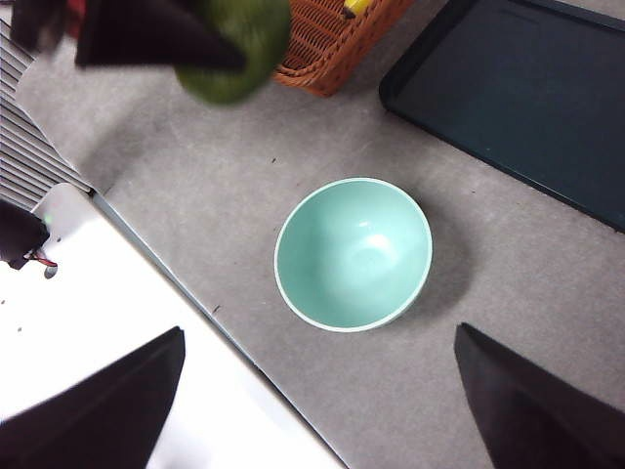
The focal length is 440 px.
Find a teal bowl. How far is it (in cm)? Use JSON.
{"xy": [353, 261], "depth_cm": 37.1}
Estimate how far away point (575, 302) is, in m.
0.31
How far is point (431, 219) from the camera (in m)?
0.37
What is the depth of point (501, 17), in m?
0.41
